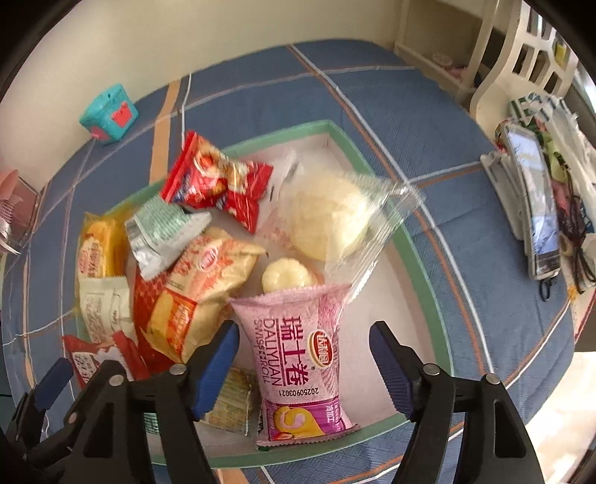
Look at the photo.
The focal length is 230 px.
Q1. checking depth order, the spot at pixel column 149, row 160 or the spot at pixel column 164, row 328 nearer the camera? Return JSON.
A1. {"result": "spot at pixel column 164, row 328"}

Q2. checking depth order, the spot at pixel column 266, row 87 or the spot at pixel column 265, row 194 nearer the camera? Return JSON.
A2. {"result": "spot at pixel column 265, row 194"}

Q3. checking depth order, the spot at pixel column 472, row 207 or the spot at pixel column 355, row 207 nearer the camera? Return JSON.
A3. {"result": "spot at pixel column 355, row 207"}

Q4. Compute the depth of the spot at pixel column 195, row 374 in camera coordinates. Measure in millimetres. Return JSON.
A4. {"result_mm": 70}

